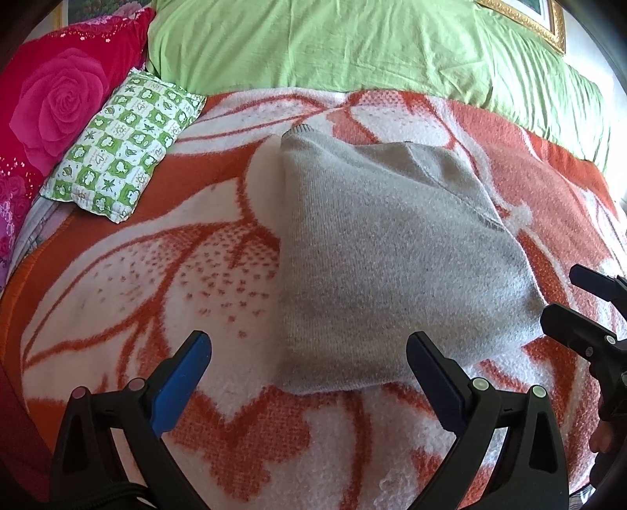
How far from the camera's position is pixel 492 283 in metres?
0.155

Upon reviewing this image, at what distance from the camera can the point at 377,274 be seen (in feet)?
0.542

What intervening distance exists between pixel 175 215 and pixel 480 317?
0.361 m

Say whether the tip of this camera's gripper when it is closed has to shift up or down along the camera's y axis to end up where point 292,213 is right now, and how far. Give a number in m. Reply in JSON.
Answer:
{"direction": "up", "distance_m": 0.077}

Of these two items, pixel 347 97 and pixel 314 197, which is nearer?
pixel 314 197

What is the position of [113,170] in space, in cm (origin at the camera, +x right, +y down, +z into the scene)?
(-33.2, -15.5, 28.5)

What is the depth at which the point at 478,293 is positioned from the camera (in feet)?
0.497

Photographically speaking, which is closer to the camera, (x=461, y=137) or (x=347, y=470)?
(x=347, y=470)

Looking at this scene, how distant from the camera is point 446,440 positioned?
0.409ft

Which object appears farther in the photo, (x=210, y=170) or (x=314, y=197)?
(x=210, y=170)

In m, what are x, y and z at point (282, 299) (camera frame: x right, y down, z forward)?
(-0.021, 0.027, 0.178)

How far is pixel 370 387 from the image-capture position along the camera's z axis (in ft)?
0.518

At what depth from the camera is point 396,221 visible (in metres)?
0.187

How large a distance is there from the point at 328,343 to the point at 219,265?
0.484 feet

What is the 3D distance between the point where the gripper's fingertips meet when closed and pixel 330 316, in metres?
0.032

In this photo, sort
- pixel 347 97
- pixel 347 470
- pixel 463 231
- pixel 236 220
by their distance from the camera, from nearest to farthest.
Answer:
pixel 347 470 < pixel 463 231 < pixel 236 220 < pixel 347 97

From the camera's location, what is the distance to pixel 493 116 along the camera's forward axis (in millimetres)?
356

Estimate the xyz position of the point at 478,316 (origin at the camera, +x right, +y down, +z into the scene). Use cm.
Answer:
(12.3, 4.0, 14.3)

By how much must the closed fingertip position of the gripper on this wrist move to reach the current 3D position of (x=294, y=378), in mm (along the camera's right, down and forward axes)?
(-10, 41, 16)

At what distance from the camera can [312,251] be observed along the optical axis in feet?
0.596

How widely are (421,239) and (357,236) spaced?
0.052 meters

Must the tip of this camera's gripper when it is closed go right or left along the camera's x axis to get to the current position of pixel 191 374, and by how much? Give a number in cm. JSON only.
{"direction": "left", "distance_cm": 4.9}

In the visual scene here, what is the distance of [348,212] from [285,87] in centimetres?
37.0

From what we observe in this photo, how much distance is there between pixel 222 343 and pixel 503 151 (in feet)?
1.916

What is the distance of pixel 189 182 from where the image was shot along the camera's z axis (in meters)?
0.337

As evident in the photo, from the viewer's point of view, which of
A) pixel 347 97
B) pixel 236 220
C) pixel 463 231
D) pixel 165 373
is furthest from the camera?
pixel 347 97
